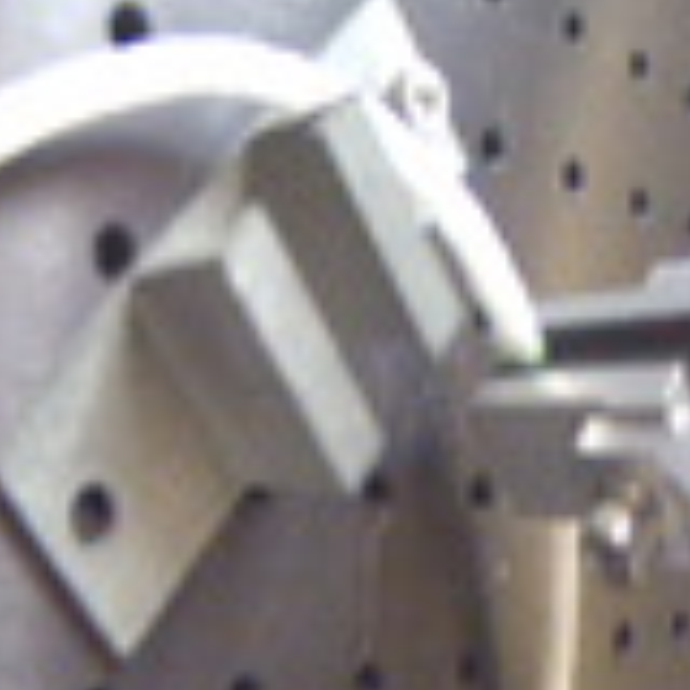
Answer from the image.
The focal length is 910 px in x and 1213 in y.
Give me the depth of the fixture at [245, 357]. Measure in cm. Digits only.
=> 11.0
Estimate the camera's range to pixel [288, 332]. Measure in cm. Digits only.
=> 10.7
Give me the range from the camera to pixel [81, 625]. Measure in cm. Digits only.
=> 11.8
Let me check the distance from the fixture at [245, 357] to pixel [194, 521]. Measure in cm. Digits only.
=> 2.5
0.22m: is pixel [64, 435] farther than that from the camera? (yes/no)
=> No
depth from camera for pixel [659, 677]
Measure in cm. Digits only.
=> 20.2
